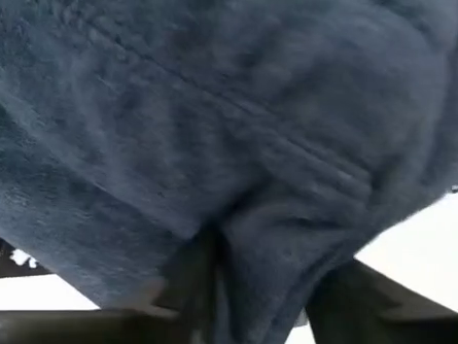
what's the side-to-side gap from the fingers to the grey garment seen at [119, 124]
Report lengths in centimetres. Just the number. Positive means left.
4.0

